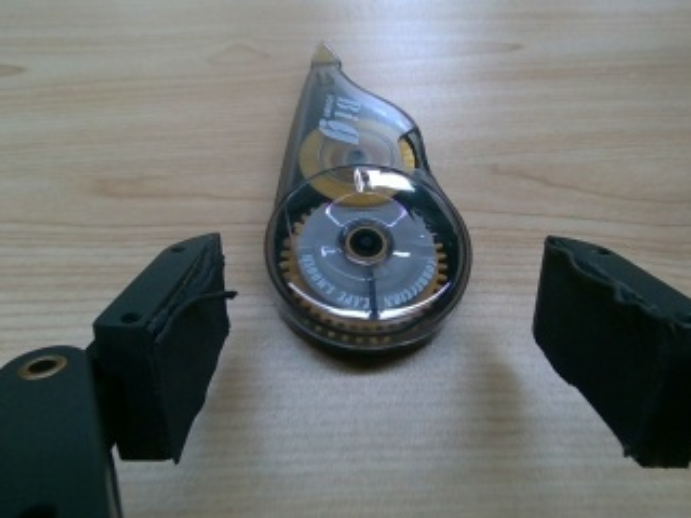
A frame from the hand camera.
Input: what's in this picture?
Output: A correction tape dispenser with a see-through case lies on a light wood-grain surface, with black gripper fingers on either side in the foreground.
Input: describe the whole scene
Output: The camera looks down at a pale wood-grain surface with a smoky transparent correction tape dispenser on it, its tip pointing away from the camera. Yellowish gear wheels and a grey label show through the case. Two black gripper fingers with rough-edged pads come in from the left and right.
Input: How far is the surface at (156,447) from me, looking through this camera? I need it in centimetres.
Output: 6.7
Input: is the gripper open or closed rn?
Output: The gripper is open.
